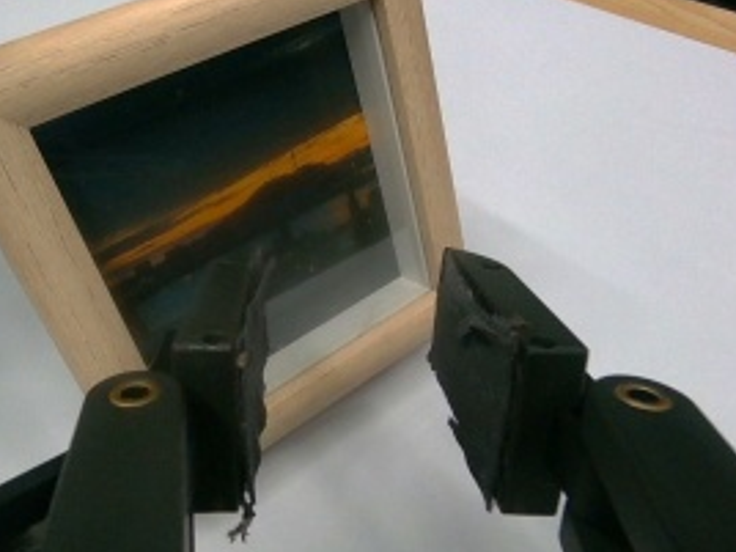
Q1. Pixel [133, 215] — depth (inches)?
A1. About 5.2 inches.

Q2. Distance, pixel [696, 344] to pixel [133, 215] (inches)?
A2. About 7.3 inches.

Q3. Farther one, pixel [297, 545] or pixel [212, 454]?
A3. Pixel [297, 545].

